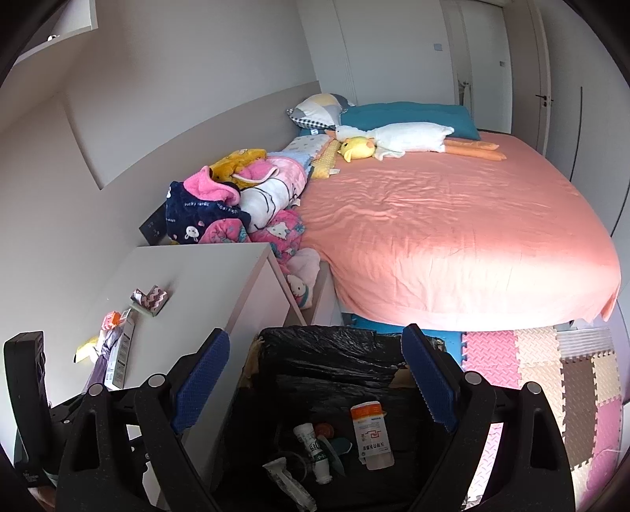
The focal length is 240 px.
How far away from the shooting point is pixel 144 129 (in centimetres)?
55.2

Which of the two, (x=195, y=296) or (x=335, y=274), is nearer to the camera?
(x=195, y=296)

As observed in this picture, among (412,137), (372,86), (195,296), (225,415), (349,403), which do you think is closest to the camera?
(225,415)

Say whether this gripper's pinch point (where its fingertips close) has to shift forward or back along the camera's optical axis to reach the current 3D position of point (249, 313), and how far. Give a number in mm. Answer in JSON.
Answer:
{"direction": "forward", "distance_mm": 254}

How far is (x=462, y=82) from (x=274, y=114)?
3.33 metres

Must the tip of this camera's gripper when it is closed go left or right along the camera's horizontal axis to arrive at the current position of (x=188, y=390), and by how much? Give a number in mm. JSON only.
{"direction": "left", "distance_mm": 47}

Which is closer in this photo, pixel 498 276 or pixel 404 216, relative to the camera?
pixel 498 276

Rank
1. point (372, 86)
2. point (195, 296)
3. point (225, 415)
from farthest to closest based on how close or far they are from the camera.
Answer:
1. point (372, 86)
2. point (195, 296)
3. point (225, 415)

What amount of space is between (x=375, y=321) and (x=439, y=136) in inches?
44.77

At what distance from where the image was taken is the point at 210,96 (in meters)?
0.81

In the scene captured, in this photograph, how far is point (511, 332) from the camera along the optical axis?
835 millimetres

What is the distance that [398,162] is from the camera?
1.20 m

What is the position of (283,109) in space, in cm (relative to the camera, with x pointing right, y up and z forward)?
(-22.9, 110.4, 145.0)

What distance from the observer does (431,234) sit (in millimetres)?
773

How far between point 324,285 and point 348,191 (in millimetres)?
506

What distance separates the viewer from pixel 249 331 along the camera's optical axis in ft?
1.27

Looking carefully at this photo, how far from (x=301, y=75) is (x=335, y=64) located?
2.050ft

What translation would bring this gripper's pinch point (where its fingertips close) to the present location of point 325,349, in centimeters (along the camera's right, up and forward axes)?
(1.6, -10.6, 26.0)

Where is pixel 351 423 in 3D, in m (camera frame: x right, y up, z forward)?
(0.074, -0.329, 0.420)

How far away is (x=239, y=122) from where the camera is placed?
1.04 m

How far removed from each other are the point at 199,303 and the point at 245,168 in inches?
24.46

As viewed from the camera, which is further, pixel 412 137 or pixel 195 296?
pixel 412 137

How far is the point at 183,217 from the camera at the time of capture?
2.060ft

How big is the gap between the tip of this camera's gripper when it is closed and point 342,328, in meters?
0.26

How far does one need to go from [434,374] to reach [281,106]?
1796mm

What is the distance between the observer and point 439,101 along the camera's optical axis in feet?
6.57

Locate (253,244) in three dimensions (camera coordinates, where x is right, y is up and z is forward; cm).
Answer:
(-11.7, 3.8, 44.4)
